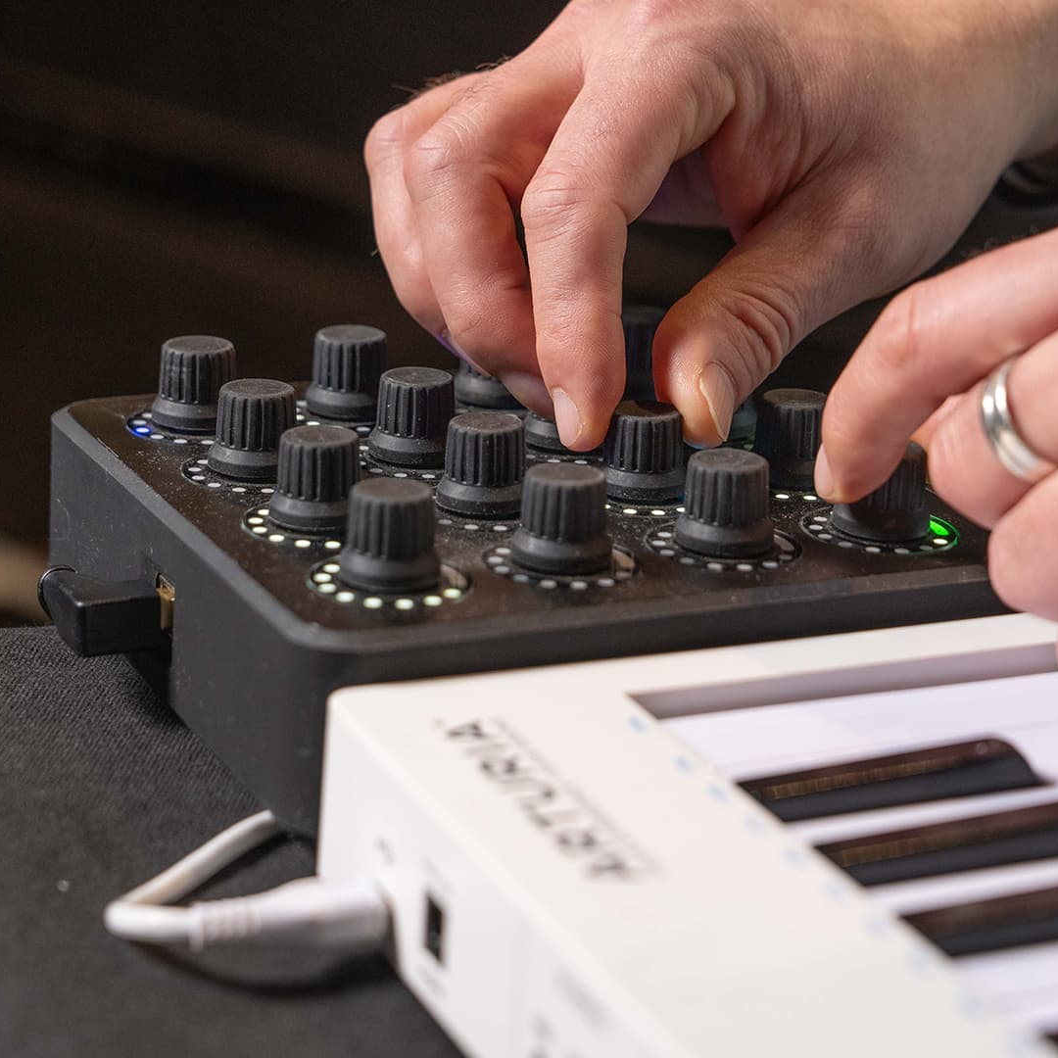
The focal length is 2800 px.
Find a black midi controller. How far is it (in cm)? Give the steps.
Position in the image: (446, 538)
Edge pixels: (50, 546), (981, 538)
Apparent span = sqrt((981 - 50)**2 + (546 - 538)**2) = 931 px
Real span ~ 17.6 cm
Distance from the camera = focal length * real span / apparent span = 2800 * 17.6 / 931 = 52.9 cm
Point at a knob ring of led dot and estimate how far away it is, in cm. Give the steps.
Position in the image: (715, 563)
Edge pixels: (649, 546), (794, 559)
Apparent span = sqrt((794 - 649)**2 + (559 - 546)**2) = 146 px
Real span ~ 2.8 cm
Distance from the camera = focal length * real span / apparent span = 2800 * 2.8 / 146 = 53.7 cm
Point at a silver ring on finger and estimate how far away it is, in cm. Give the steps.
Position in the image: (1008, 429)
Edge pixels: (986, 377), (1030, 480)
Apparent span = sqrt((1030 - 986)**2 + (480 - 377)**2) = 112 px
Real span ~ 2.0 cm
Distance from the camera = focal length * real span / apparent span = 2800 * 2.0 / 112 = 50.0 cm
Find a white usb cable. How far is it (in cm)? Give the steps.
Position in the image: (252, 913)
Edge pixels: (112, 901), (391, 913)
Apparent span = sqrt((391 - 112)**2 + (913 - 901)**2) = 279 px
Real span ~ 4.6 cm
Distance from the camera = focal length * real span / apparent span = 2800 * 4.6 / 279 = 46.2 cm
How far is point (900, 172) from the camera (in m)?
0.660
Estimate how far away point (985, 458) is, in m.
0.503
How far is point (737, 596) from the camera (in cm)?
51.0
